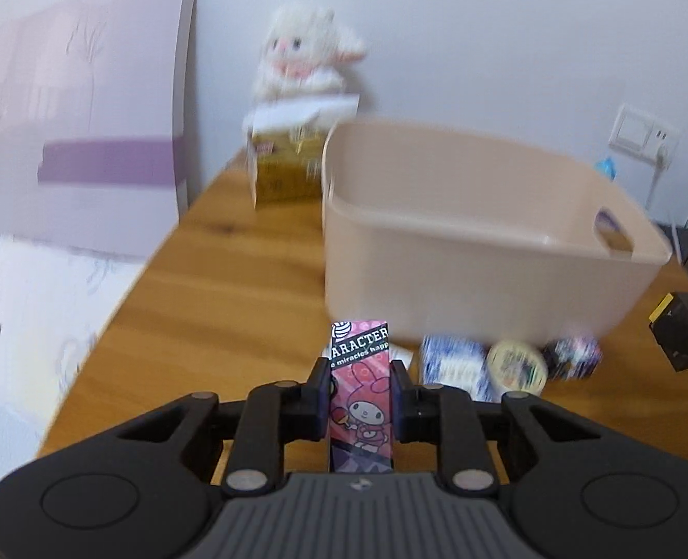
From the camera, how far is the table seen at 216,290? (in m) Just the number. Answer: 0.334
Quick one: the tall pink cartoon-rabbit box seen at 361,393 nearer the lens than the blue-and-white box seen at 456,368? Answer: Yes.
Measure the straight-line distance from the white plush lamb seen at 304,52 to the table seen at 216,290. (in m) Just the number. Answer: 0.353
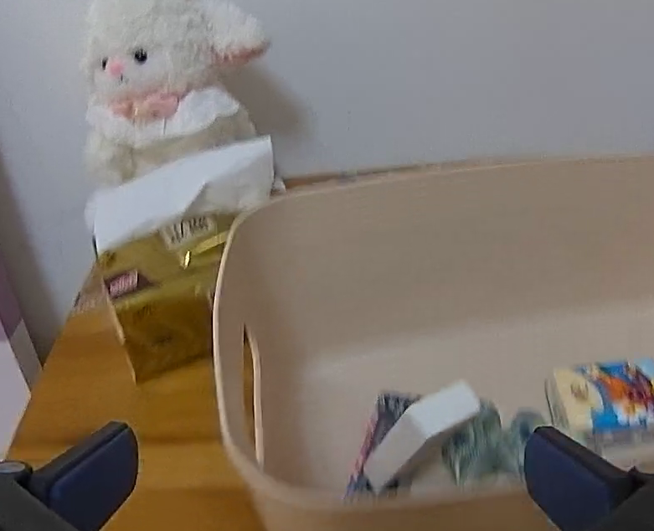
From the camera, how far is the white plush lamb seen at 166,87? (in m) Just the number. Answer: 0.459
Measure the straight-line distance from the gold box seen at 166,279 to the spot at 553,305. (in m) Just the number. Answer: 0.242
